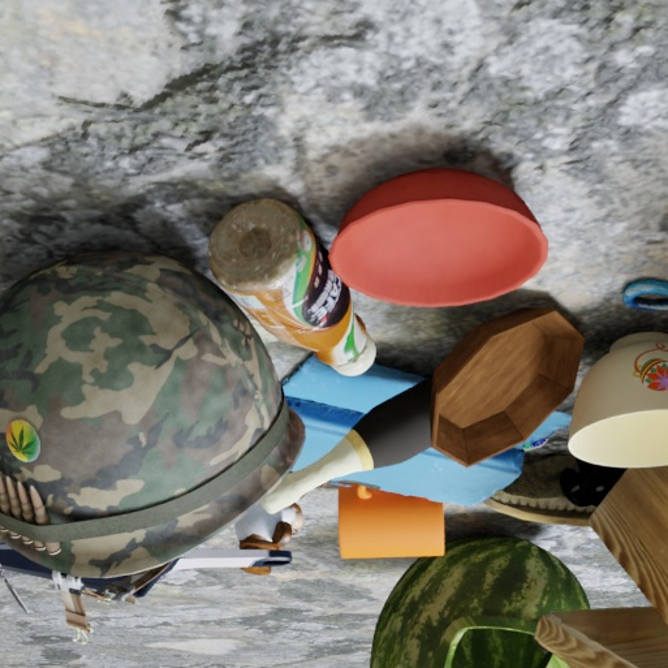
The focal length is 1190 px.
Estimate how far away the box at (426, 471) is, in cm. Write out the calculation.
Opposite edges: (283, 382), (545, 441)
Actual size ≈ 21.7 cm
Apparent size = sqrt((545 - 283)^2 + (441 - 382)^2) = 269 px
Distance from the camera = focal length * actual size / apparent size = 1190 * 21.7 / 269 = 96.0 cm
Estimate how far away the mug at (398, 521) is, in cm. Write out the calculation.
Opposite edges: (337, 522), (445, 522)
Actual size ≈ 9.9 cm
Apparent size = 445 - 337 = 108 px
Distance from the camera = focal length * actual size / apparent size = 1190 * 9.9 / 108 = 109.1 cm
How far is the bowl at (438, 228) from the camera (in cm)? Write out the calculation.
Opposite edges: (329, 248), (547, 248)
Actual size ≈ 12.3 cm
Apparent size = 547 - 329 = 218 px
Distance from the camera = focal length * actual size / apparent size = 1190 * 12.3 / 218 = 67.1 cm
